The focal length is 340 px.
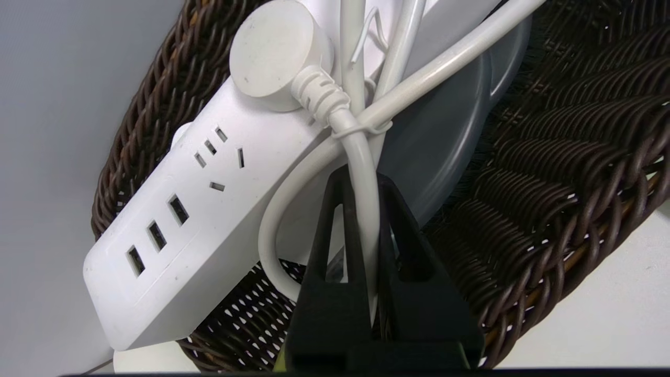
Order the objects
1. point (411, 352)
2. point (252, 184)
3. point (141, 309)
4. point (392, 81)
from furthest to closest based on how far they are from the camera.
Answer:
1. point (141, 309)
2. point (252, 184)
3. point (392, 81)
4. point (411, 352)

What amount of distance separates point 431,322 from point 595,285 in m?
0.165

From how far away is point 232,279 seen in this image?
0.192 meters

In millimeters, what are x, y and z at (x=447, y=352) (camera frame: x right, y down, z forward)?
(28, 39, 82)

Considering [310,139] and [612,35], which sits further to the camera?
[612,35]

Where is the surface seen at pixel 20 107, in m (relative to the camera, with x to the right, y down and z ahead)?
(-0.135, -0.036, 0.143)

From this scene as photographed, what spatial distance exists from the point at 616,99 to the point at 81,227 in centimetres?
30.0

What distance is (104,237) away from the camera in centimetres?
19.8

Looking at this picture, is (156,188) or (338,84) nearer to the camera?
(338,84)

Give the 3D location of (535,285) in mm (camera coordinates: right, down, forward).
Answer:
(73, 34, 121)

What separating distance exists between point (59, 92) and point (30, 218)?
0.080m

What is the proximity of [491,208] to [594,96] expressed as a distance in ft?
0.228

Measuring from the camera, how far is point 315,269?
0.114 meters

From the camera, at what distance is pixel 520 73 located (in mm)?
201

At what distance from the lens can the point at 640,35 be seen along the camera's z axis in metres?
0.156

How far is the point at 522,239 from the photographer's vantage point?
0.452 feet

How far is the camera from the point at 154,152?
0.609 feet

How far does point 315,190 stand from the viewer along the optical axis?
6.69 inches

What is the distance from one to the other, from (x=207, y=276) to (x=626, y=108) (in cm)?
20.2

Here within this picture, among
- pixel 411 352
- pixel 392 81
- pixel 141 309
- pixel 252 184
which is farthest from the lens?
pixel 141 309

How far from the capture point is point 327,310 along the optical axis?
0.098 metres

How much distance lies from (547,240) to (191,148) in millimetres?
165

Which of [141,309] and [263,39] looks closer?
[263,39]
